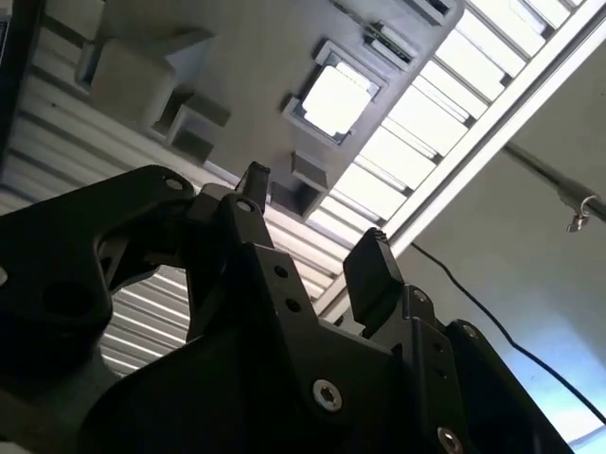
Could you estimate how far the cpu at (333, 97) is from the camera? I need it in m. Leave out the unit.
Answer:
0.283
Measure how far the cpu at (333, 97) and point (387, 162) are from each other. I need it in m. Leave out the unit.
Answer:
0.084
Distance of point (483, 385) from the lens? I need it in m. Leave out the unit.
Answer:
0.097
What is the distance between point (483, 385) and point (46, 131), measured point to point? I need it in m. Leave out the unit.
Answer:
0.363
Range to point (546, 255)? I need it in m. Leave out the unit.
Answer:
1.437
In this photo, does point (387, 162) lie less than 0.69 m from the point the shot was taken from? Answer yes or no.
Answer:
yes
